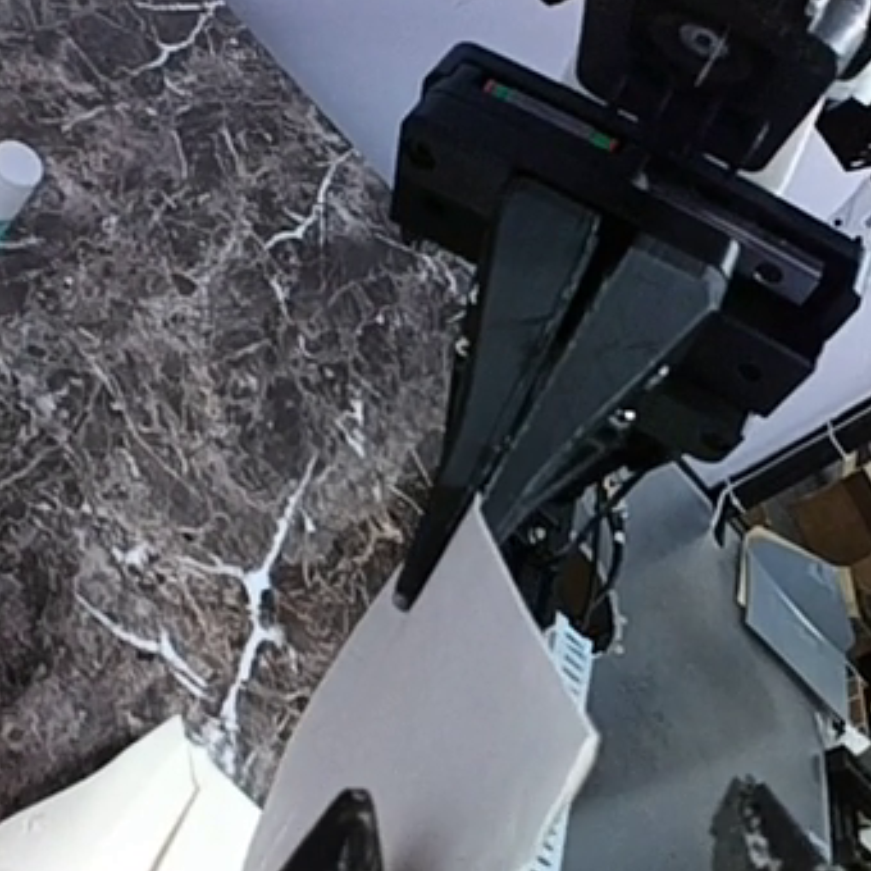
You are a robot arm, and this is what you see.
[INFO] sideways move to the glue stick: 8.1 inches left
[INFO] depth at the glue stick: 11.6 inches
